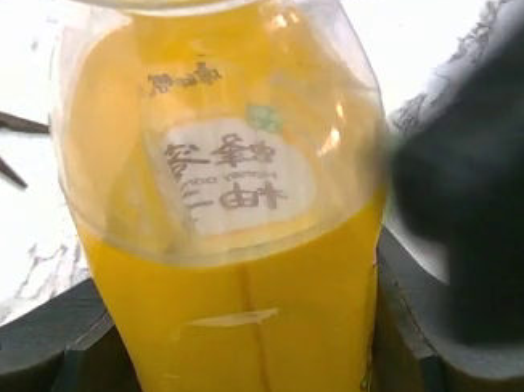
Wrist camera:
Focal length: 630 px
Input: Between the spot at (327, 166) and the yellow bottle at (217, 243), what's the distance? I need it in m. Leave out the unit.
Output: 0.015
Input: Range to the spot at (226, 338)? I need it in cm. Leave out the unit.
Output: 7.8
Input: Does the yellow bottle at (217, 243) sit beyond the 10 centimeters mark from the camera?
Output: no
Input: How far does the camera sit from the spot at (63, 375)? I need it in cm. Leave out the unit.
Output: 7.0
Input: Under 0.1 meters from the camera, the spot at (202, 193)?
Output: yes
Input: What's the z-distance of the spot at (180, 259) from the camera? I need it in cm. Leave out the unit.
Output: 7.1
